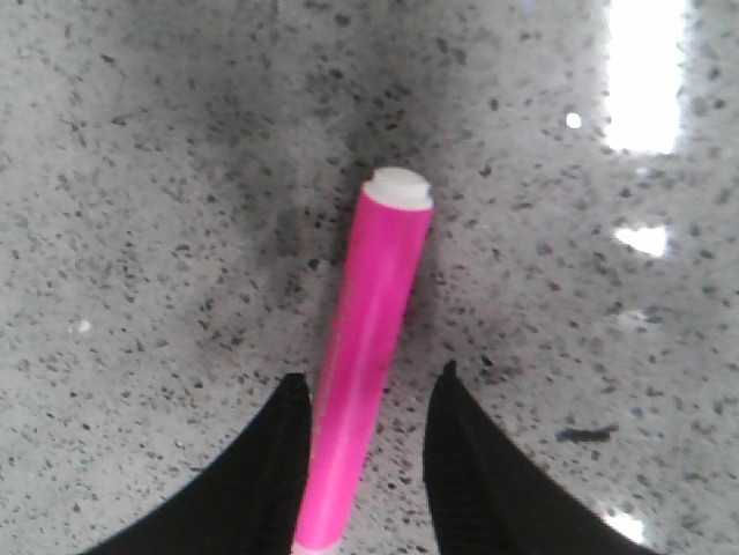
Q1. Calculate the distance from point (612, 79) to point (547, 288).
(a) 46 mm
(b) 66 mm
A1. (a) 46 mm

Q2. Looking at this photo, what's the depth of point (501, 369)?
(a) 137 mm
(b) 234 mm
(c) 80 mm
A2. (a) 137 mm

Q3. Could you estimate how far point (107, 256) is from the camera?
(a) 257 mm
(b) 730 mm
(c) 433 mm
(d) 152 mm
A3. (d) 152 mm

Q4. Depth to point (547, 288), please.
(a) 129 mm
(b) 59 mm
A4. (a) 129 mm

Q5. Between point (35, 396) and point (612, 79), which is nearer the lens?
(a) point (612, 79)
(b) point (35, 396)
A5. (a) point (612, 79)

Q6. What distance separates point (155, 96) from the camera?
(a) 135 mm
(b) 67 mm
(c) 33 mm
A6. (a) 135 mm

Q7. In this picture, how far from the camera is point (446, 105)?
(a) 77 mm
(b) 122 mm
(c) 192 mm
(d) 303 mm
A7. (b) 122 mm

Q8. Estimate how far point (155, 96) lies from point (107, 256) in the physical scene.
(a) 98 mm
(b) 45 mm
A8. (b) 45 mm

